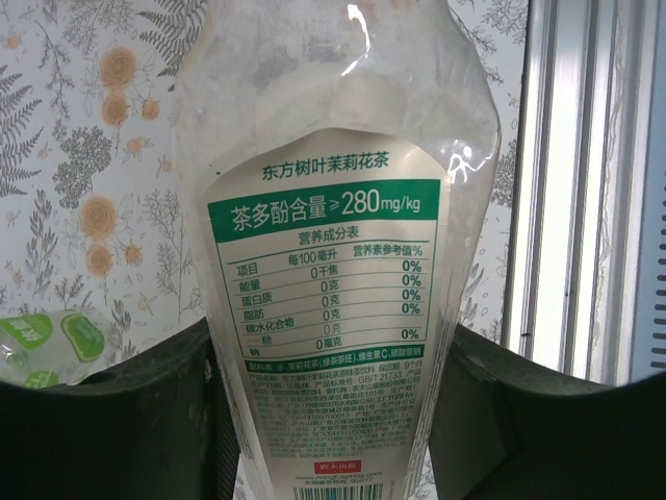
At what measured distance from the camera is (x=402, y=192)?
71 mm

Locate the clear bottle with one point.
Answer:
(333, 240)

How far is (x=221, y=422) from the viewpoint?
100 millimetres

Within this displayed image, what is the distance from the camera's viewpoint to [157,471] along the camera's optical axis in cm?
6.8

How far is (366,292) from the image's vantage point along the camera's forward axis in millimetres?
77

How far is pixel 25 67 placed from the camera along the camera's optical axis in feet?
1.369

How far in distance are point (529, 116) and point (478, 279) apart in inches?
5.39

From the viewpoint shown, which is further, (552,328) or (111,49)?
(111,49)

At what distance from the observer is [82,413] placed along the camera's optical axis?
0.163ft

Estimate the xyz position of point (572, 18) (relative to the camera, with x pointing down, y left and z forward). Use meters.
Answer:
(-0.184, -0.193, 0.319)

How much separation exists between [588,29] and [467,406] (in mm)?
355

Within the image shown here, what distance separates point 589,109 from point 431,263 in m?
0.321

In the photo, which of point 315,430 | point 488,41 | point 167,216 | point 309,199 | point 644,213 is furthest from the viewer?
point 167,216

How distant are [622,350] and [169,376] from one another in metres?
0.348

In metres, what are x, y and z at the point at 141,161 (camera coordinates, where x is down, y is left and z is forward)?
(-0.085, 0.180, 0.389)

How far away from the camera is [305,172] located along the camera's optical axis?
6.6cm

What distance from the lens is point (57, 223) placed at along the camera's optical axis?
406 mm

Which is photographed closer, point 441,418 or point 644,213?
point 441,418
